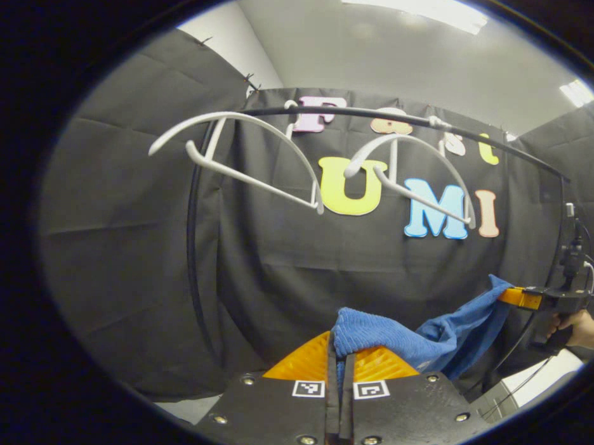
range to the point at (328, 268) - 77 centimetres.
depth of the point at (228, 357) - 85 centimetres.
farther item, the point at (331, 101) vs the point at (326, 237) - The point at (331, 101).
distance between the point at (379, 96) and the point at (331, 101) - 28 centimetres.
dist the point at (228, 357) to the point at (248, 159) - 119 centimetres.
